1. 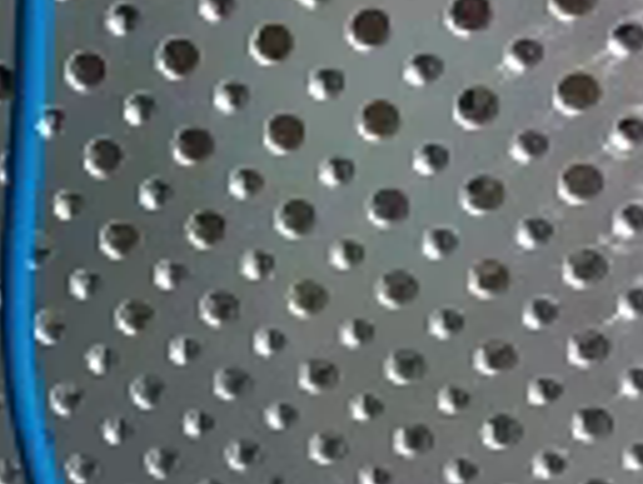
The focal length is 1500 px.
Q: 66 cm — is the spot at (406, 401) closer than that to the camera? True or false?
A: true
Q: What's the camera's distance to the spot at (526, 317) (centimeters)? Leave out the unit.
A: 34.9
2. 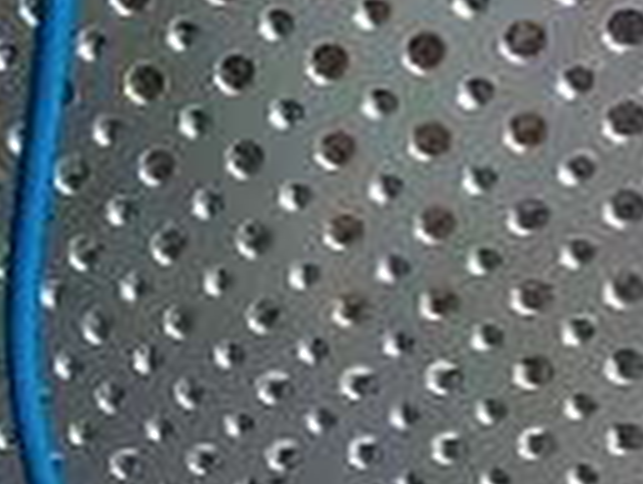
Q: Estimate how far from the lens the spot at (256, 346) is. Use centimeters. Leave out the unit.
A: 36.1
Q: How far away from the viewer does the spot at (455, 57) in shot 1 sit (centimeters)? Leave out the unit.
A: 32.2
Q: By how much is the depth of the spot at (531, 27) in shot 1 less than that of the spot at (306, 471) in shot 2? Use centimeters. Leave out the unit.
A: 5.6
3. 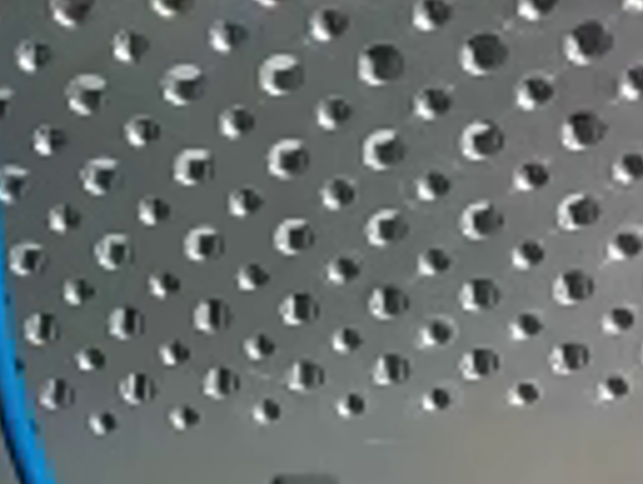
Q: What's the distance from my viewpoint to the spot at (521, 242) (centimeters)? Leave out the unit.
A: 34.0
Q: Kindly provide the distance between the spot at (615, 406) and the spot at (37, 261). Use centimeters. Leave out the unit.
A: 14.0
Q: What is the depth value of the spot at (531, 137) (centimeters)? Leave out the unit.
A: 32.6
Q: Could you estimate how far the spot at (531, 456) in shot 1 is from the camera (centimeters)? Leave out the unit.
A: 36.3
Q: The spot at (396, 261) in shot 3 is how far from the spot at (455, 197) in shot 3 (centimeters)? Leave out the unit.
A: 2.0
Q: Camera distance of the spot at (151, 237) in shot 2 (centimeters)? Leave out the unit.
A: 34.8
